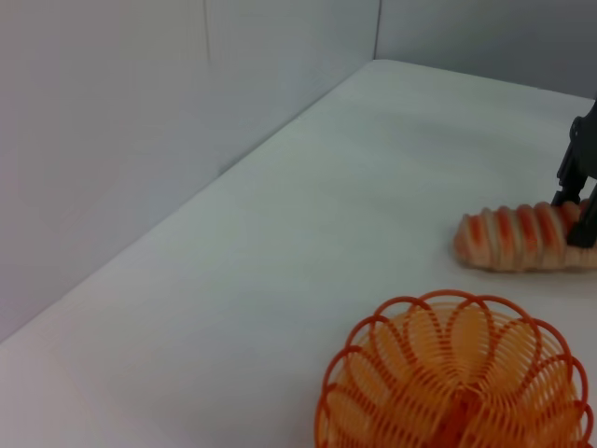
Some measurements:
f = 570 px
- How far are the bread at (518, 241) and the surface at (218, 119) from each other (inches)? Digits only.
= 11.8
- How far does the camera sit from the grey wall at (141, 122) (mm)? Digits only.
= 471
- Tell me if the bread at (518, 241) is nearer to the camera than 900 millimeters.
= Yes.
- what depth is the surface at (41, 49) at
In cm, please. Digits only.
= 37.0
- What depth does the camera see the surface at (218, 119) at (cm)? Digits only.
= 56.7
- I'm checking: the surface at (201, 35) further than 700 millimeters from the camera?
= No.
